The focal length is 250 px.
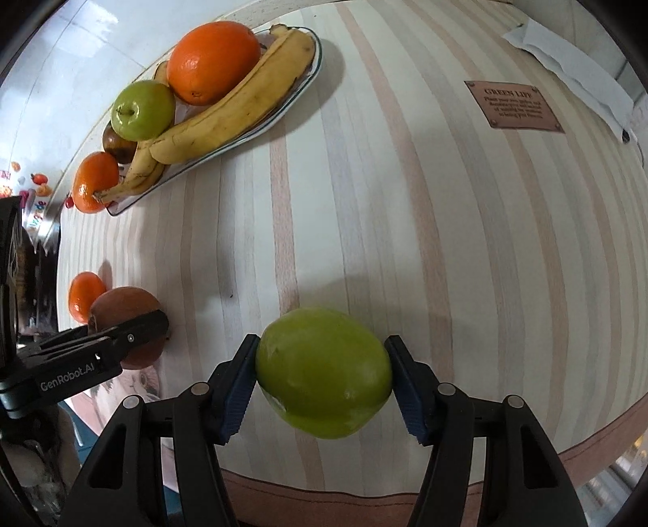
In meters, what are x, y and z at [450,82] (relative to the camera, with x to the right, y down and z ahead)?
(0.092, -0.138, 0.121)

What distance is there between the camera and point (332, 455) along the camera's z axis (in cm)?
12.6

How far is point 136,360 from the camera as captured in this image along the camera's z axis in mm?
134

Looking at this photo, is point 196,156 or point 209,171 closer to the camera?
point 196,156

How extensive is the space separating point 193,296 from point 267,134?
0.13m

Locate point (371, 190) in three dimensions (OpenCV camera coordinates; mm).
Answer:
(28, -48, 134)

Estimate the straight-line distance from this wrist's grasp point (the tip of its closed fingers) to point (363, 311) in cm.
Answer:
2.7

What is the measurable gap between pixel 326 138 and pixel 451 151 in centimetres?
7.9

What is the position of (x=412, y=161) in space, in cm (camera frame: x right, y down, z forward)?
(5.2, -6.6, 12.8)

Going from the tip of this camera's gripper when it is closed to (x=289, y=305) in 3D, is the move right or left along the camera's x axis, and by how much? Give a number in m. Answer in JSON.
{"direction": "left", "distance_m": 0.020}

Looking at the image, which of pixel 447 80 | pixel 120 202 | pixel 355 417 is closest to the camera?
pixel 355 417

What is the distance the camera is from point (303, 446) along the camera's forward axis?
0.434 feet

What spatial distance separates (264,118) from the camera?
13.8cm

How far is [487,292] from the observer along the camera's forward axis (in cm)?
11.1

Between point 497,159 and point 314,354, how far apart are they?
0.488ft

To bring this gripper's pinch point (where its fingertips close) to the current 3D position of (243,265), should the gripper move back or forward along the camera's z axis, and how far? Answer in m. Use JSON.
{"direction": "forward", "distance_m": 0.025}

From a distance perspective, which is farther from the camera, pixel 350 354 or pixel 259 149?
pixel 259 149

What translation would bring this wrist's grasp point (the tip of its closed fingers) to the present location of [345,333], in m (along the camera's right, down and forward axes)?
(0.008, -0.015, -0.038)

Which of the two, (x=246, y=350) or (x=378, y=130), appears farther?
(x=378, y=130)

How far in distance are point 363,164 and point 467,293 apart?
93mm

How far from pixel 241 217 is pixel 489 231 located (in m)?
0.15

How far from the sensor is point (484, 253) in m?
0.11

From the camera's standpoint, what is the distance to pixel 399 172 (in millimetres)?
130

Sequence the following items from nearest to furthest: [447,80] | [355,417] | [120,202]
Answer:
1. [355,417]
2. [447,80]
3. [120,202]

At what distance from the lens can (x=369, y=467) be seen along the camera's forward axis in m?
0.12

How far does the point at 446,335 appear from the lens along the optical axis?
4.56 inches

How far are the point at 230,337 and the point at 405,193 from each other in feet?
0.46
